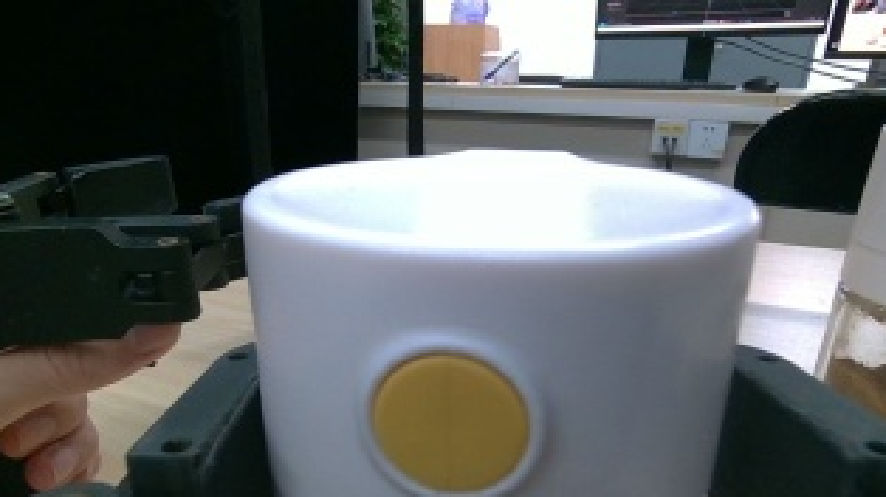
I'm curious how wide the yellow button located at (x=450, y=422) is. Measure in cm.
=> Roughly 1.5 centimeters.
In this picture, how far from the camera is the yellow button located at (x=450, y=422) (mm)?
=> 59 millimeters or so.
